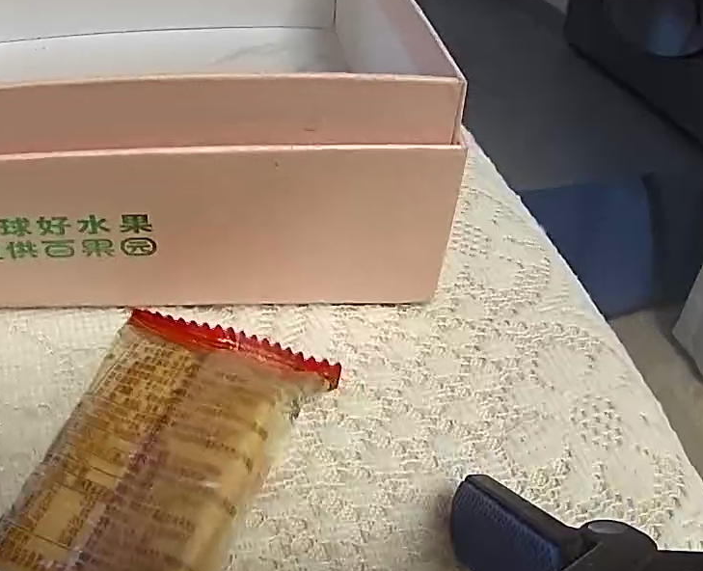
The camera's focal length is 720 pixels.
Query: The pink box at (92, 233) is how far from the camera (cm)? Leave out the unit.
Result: 15.8
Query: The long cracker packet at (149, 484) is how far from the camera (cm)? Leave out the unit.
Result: 13.6
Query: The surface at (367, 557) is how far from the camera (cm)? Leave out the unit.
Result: 14.0
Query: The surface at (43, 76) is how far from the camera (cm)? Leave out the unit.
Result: 27.6
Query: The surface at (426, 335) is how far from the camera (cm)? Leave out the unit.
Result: 19.0
